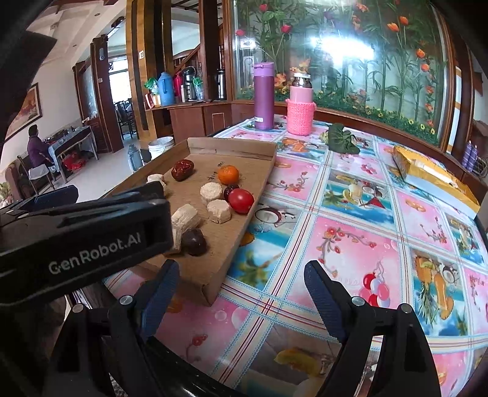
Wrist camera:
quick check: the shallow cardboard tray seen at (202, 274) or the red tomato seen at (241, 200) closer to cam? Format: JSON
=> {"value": "shallow cardboard tray"}
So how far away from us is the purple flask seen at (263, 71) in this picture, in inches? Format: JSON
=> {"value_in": 16.7}
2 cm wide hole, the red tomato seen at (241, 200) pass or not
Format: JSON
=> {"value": false}
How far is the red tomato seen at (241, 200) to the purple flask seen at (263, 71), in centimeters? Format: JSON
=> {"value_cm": 44.1}
